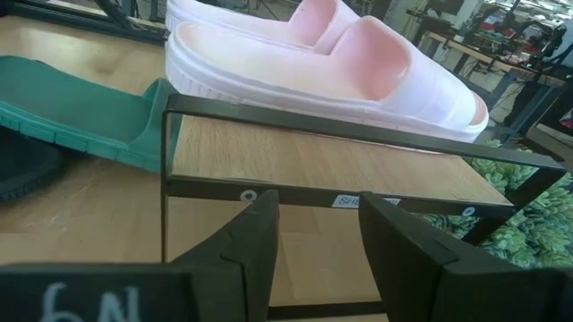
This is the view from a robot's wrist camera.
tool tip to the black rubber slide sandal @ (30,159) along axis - 15.2 centimetres.
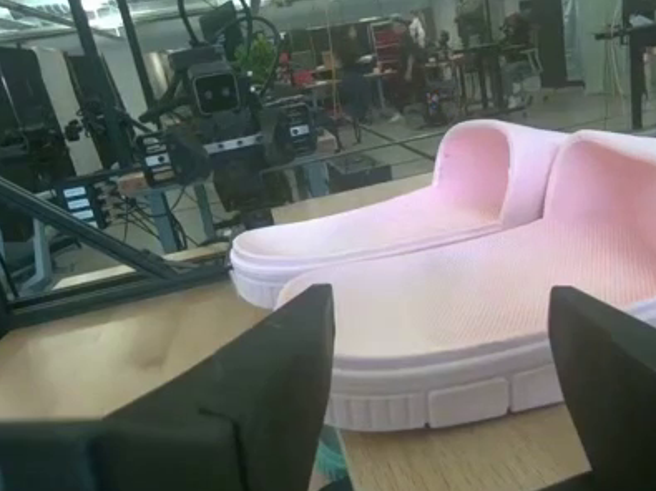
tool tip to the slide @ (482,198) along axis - 15.4 centimetres.
